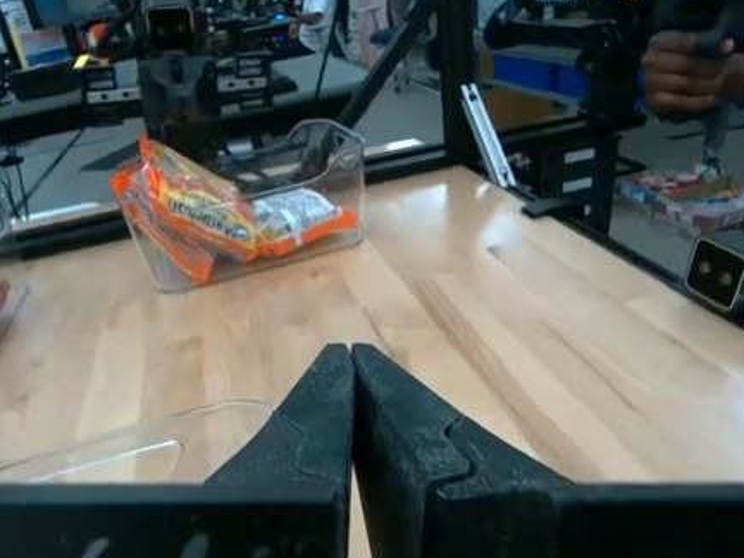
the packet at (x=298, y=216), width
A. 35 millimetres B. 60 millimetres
B.
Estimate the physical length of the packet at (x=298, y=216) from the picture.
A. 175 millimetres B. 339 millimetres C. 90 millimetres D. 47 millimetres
C.
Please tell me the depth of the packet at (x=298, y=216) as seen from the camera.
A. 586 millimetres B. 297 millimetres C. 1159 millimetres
A.
